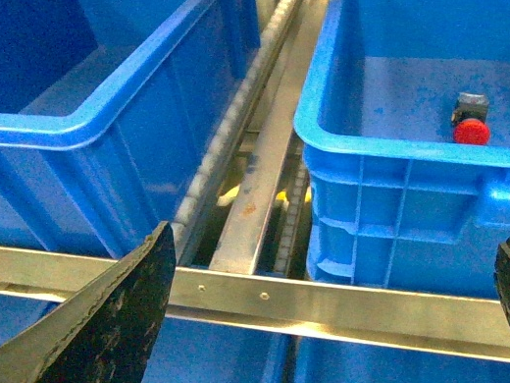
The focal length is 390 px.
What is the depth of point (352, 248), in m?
0.273
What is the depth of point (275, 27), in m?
0.748
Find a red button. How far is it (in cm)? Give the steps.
Position in the image: (471, 131)
Edge pixels: (453, 131), (489, 131)
Size in the image = 489 − 453 = 36 px
True size ≈ 3.9 cm
Distance = focal length × true size / size in the image = 390 × 3.9 / 36 = 42.2 cm
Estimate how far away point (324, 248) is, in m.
0.294
